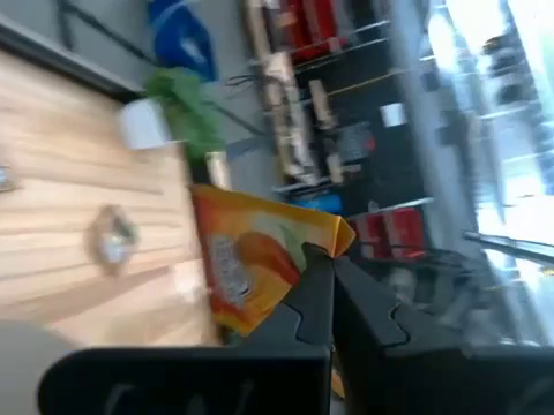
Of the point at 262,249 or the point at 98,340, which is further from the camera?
the point at 98,340

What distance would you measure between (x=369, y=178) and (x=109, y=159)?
13.742 ft

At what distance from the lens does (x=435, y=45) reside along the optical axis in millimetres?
4210

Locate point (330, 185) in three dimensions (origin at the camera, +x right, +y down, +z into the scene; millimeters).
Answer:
(661, -275, 4550)

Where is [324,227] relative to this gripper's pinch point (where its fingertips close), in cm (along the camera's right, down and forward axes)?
(-0.1, -1.4, 0.8)

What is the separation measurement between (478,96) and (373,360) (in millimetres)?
4378

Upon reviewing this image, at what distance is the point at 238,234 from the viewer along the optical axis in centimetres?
14.0

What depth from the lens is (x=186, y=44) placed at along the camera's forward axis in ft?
8.503

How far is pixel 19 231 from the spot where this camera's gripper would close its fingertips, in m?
0.358

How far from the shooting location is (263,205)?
0.134 metres

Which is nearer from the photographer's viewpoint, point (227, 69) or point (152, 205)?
point (152, 205)

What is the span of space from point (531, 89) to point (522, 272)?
6.053ft

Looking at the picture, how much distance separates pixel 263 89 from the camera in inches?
78.47

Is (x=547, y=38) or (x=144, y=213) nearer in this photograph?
(x=144, y=213)

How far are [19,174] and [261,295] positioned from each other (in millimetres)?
343

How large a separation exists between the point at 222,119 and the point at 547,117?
9.193ft

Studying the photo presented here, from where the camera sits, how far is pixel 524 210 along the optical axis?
11.829ft

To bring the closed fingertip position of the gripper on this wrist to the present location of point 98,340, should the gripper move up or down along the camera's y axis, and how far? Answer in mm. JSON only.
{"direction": "down", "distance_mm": 125}

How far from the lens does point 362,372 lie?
6.9 centimetres

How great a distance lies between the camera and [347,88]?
4.587 metres

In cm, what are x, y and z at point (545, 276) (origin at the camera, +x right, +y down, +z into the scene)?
(265.9, 68.0, 352.4)

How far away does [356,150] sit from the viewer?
4522 mm

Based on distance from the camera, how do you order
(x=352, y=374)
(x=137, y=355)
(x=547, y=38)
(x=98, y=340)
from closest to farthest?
(x=137, y=355)
(x=352, y=374)
(x=98, y=340)
(x=547, y=38)

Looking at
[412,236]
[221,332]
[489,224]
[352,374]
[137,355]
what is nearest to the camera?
[137,355]

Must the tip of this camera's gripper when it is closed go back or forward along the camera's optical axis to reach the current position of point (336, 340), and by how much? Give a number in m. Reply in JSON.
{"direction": "back", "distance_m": 0.022}

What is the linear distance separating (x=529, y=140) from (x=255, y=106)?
279.4cm

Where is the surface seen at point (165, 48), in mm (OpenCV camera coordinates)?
(-713, -1022, 2446)
